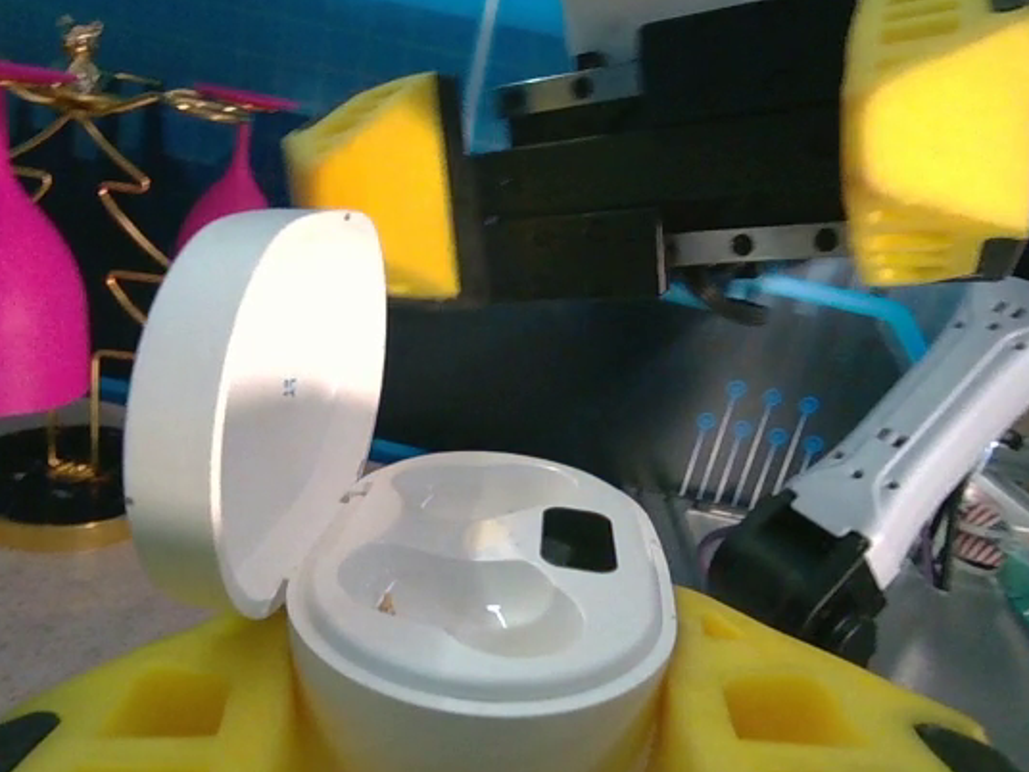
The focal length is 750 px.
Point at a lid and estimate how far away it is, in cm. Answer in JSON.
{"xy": [275, 367], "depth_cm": 7.7}
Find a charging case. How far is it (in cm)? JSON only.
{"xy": [480, 598], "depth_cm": 7.1}
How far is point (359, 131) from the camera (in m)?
0.163
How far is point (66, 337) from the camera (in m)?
0.386
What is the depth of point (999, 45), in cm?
10.6
